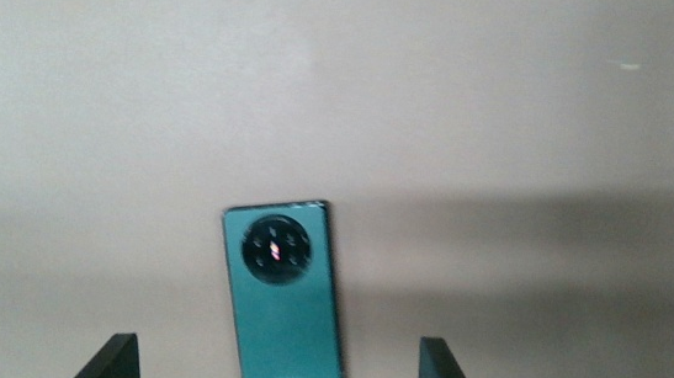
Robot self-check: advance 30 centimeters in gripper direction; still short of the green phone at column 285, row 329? no
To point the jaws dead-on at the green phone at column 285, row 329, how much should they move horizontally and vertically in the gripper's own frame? left by 0.8 centimeters, down by 6.2 centimeters
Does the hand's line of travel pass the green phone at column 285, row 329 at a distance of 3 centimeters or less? no
